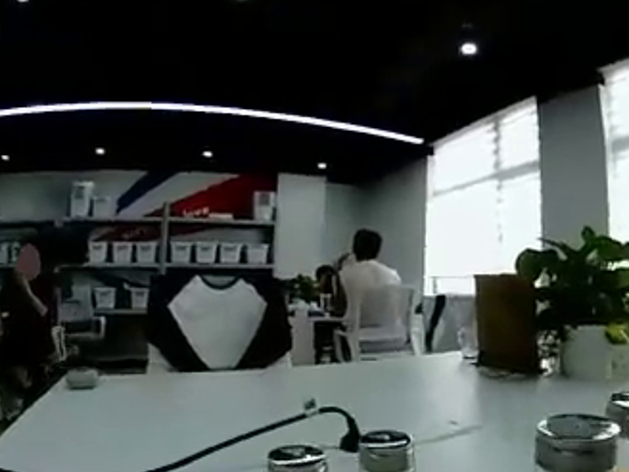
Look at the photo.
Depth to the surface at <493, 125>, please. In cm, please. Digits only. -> 361
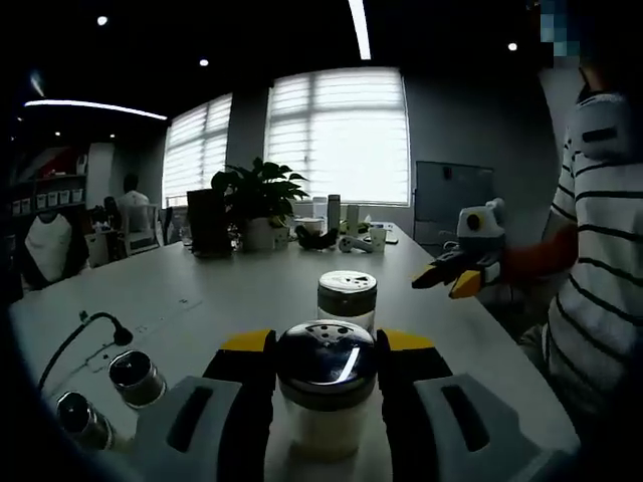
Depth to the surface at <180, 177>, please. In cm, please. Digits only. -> 293
